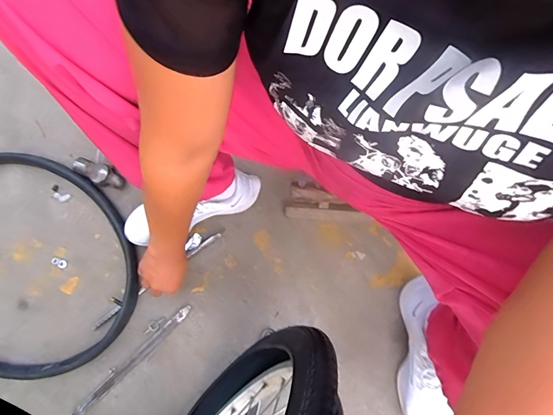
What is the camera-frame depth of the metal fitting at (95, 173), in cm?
69.3
